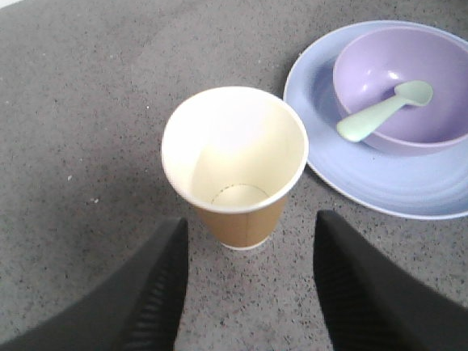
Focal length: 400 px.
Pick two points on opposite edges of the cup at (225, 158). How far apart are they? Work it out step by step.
True span: about 8.7 cm
Endpoints: (165, 128), (289, 190)
Apparent span = sqrt((289 - 165)^2 + (190 - 128)^2) = 139 px
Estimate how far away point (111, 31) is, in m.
0.480
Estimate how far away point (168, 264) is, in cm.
9.4
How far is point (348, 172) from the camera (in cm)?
35.7
